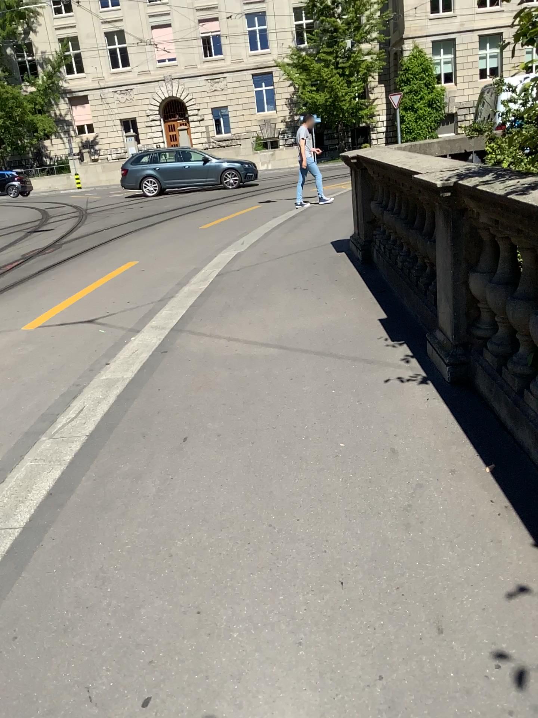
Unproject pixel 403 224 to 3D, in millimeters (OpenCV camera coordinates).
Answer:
(1044, -1036, 4672)

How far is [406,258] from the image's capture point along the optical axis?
4781mm

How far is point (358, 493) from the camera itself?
2.39 m

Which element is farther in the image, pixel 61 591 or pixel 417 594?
pixel 61 591

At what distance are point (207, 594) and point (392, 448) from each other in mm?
1087

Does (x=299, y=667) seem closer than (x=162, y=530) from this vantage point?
Yes

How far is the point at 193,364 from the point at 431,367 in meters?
1.54

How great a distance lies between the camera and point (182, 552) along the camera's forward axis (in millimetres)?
2195

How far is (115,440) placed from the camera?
3068 millimetres

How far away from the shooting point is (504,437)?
2.61 m

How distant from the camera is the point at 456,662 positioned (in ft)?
5.28

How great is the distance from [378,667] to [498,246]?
1974mm

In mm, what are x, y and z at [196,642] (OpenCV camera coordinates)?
(-222, 857, 1794)

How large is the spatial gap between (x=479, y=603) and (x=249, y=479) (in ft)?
3.61

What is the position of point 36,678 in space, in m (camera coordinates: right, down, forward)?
(-0.69, 0.95, 1.76)

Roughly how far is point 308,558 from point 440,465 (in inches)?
29.4

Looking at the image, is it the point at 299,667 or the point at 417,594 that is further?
the point at 417,594

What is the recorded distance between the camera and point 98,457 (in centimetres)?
293

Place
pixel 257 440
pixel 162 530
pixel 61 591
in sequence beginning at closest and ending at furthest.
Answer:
pixel 61 591
pixel 162 530
pixel 257 440

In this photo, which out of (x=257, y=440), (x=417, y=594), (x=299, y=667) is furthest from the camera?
(x=257, y=440)

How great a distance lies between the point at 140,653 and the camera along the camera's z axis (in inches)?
70.3

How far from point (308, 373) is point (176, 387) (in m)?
0.80

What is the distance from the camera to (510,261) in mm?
2781
